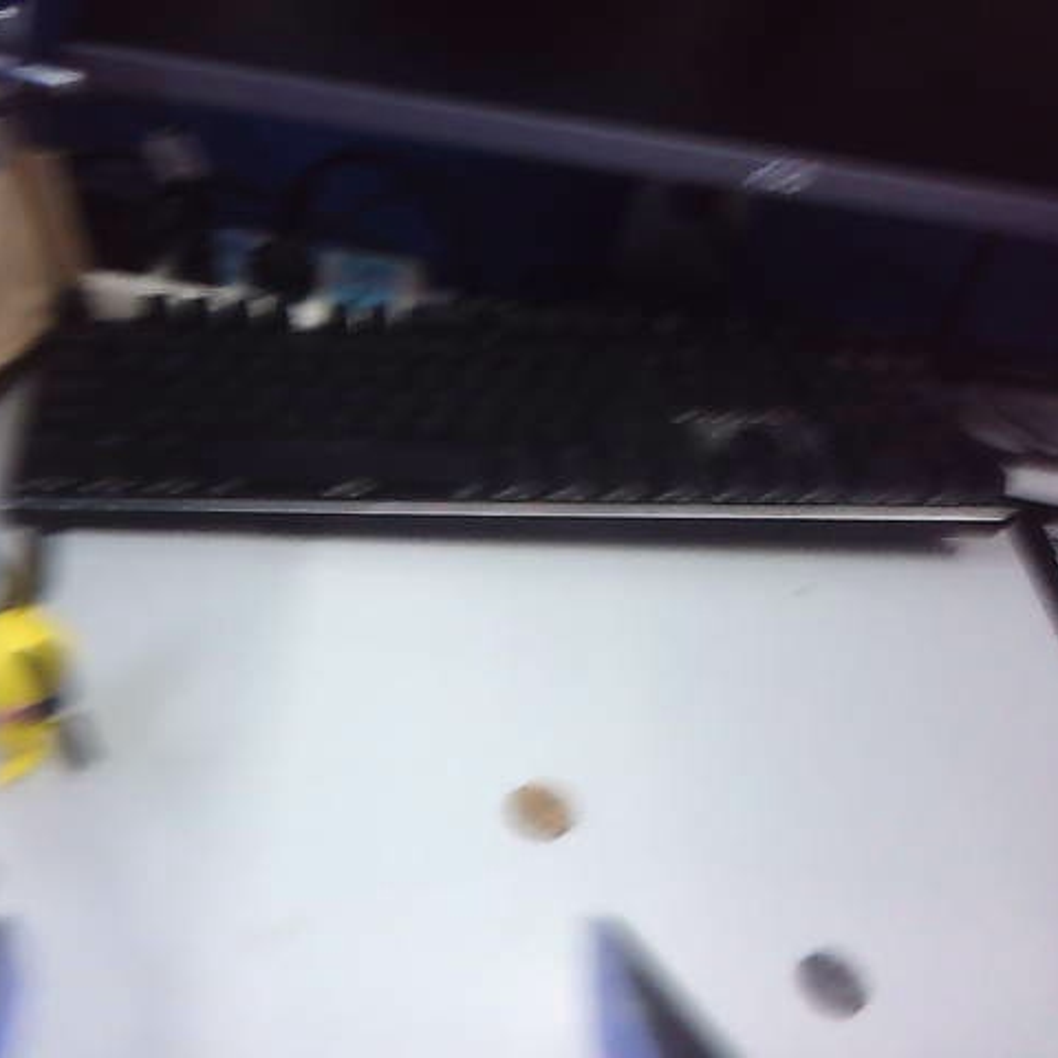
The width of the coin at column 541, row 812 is 0.9in.
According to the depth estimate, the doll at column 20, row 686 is 10.8in from the camera.
